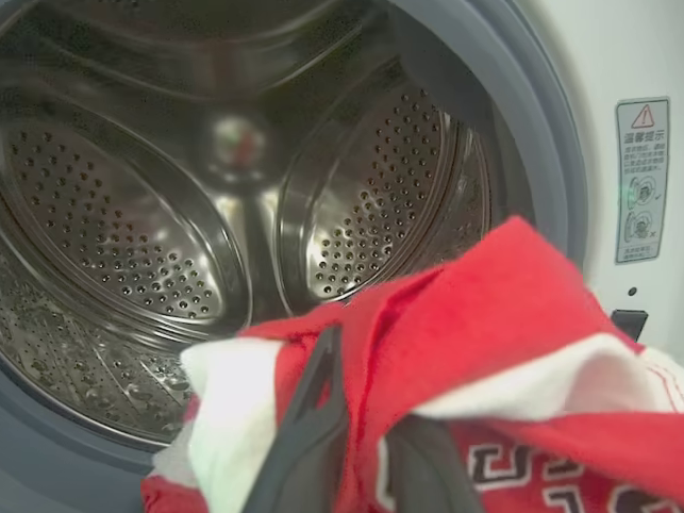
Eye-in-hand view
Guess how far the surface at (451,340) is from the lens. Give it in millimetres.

88 millimetres

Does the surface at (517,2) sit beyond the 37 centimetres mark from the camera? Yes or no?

No

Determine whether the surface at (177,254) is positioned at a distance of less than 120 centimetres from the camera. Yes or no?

Yes

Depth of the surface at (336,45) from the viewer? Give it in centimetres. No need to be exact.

49 centimetres

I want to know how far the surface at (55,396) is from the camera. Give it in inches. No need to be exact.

13 inches

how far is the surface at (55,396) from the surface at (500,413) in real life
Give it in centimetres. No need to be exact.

33 centimetres

